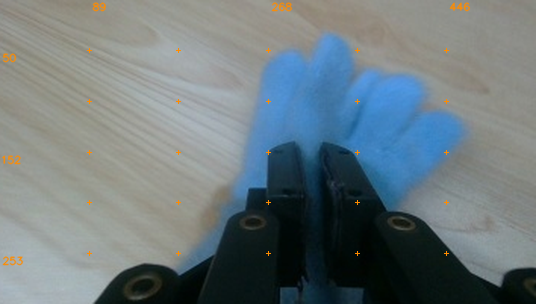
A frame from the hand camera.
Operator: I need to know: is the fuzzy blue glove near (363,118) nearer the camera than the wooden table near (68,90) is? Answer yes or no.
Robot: Yes
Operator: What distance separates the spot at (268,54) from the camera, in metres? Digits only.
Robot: 0.156
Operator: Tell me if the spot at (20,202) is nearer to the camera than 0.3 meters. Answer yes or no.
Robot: Yes
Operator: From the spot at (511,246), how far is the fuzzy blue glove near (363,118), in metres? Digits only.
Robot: 0.073
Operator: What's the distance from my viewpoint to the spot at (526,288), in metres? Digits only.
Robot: 0.053
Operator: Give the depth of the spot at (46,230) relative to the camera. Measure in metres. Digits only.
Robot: 0.126
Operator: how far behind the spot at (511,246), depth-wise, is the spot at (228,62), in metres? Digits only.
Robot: 0.036
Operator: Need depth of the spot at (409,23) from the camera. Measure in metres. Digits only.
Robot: 0.163
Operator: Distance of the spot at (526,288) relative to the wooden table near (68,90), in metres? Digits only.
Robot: 0.173
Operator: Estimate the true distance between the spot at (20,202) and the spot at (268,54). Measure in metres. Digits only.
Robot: 0.121
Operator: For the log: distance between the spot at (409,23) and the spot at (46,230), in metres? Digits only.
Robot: 0.185
